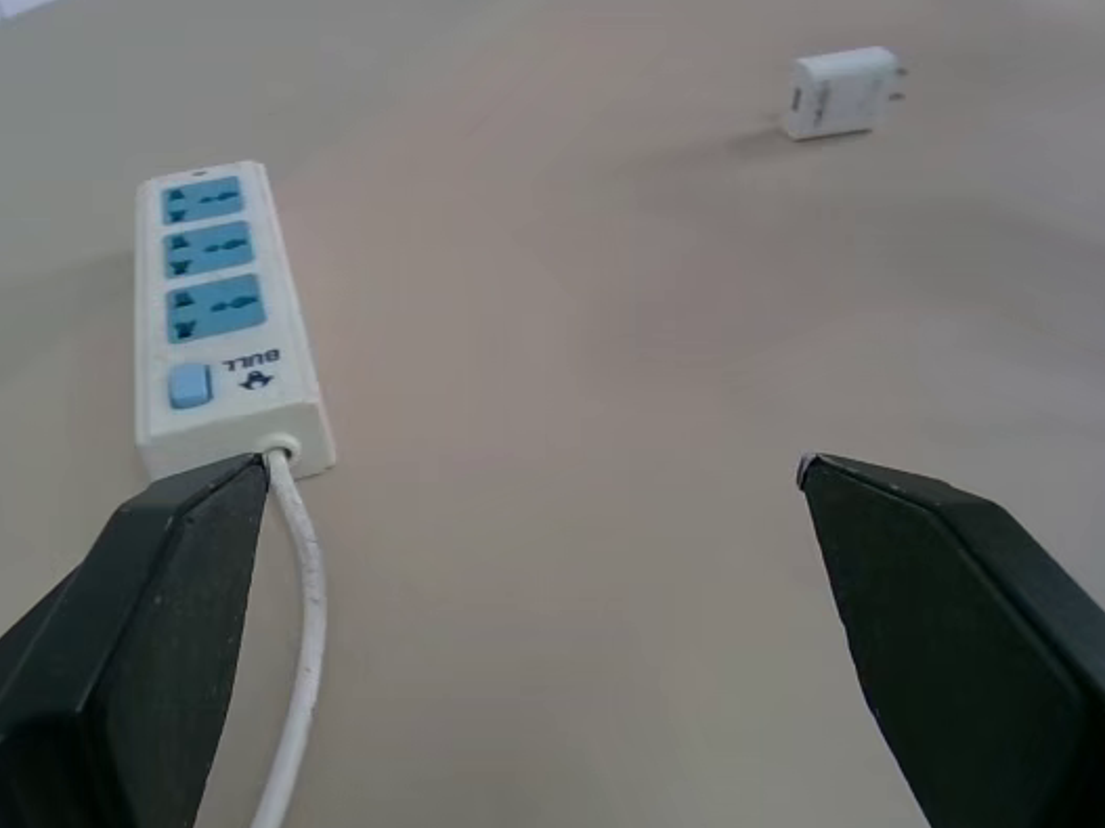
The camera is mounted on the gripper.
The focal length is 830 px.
Q1. How far should the jaws open to grab the white charger seen at x=841, y=93 (cm)? No need to be exact.
A1. Roughly 5 centimeters.

Q2. what's the real distance the beige tabletop seen at x=621, y=393 to the power strip seen at x=219, y=319
[cm] No need to be exact.
A2. 14 centimeters or so.

Q3. camera to the beige tabletop seen at x=621, y=393 distance pls
[cm] No need to be exact.
A3. Looks like 29 centimeters.

Q4. distance from camera to the power strip seen at x=219, y=319 (cm)? No need to be exact.
A4. The power strip seen at x=219, y=319 sits about 27 centimeters away.

